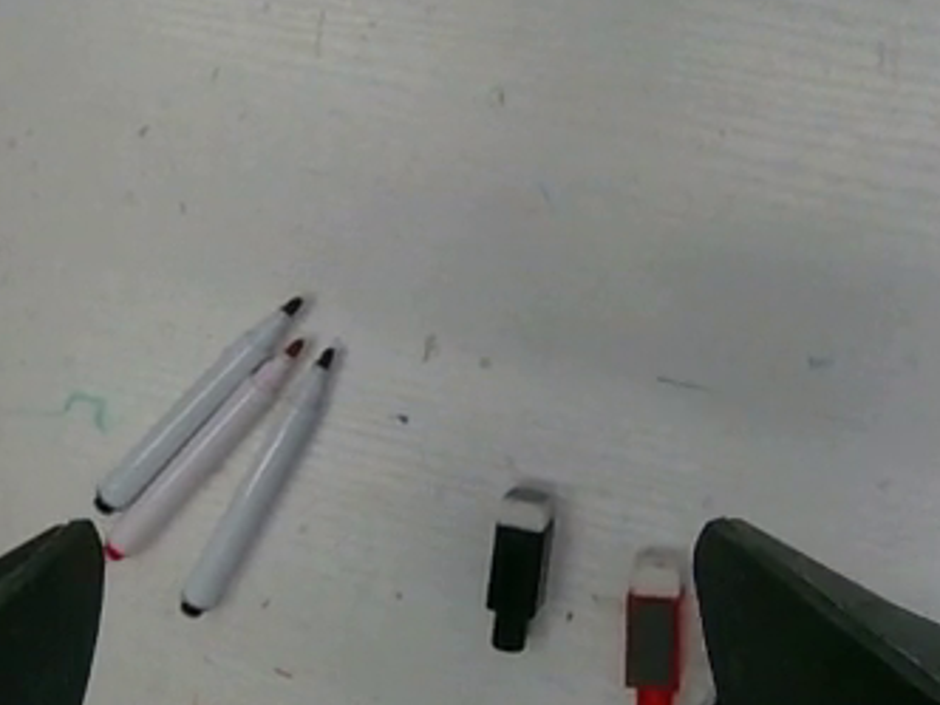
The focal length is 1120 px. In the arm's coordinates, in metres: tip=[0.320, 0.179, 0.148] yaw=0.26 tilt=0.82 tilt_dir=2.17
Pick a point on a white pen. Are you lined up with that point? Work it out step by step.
White pen: at (261, 488)
Spot straight below the gripper: (582, 363)
Error right in the image ≈ -0.085 m
Error up in the image ≈ -0.037 m
Image right, in the arm's axes = (cos(yaw), sin(yaw)) = (cos(0.26), sin(0.26)) = (0.966, 0.257)
Image up, in the arm's axes = (-sin(yaw), cos(yaw)) = (-0.257, 0.966)
Move = error right × image right + error up × image up = -0.085 × (0.966, 0.257) + (-0.037) × (-0.257, 0.966) = (-0.073, -0.058) m
Goal = tip + move = (0.320, 0.179) + (-0.073, -0.058) = (0.247, 0.121) m
Distance to move = √((-0.073)² + (-0.058)²) = 0.093 m
Lined up (within 0.02 m)? 0.093 ≥ 0.02, so no
